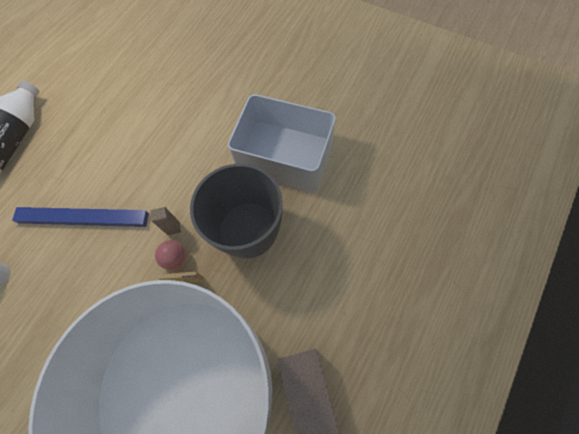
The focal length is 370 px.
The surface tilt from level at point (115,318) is 86 deg.
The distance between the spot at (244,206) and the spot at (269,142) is 12cm.
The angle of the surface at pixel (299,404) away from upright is 90 deg.
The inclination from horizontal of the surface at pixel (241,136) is 90 deg.
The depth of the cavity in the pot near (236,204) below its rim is 9cm.
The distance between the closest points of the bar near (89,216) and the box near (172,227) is 3cm.
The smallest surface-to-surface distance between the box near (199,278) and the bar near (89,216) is 9cm.
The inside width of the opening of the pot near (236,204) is 11cm.
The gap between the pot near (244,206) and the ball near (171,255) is 5cm.
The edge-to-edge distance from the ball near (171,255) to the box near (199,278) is 1cm.
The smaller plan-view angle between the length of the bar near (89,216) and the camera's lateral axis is 3 deg.
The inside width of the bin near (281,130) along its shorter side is 10cm.
